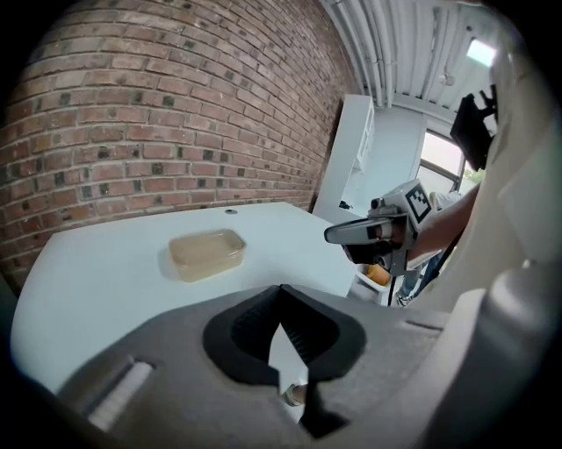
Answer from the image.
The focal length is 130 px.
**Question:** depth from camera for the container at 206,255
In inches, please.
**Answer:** About 10.3 in from the camera.

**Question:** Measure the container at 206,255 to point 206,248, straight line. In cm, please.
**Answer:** About 3.4 cm.

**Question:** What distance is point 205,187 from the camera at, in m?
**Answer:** It's about 0.520 m away.

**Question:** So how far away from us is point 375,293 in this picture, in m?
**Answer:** About 0.653 m.

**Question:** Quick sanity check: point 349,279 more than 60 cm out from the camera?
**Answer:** no

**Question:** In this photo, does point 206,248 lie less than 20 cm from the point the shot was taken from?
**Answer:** no

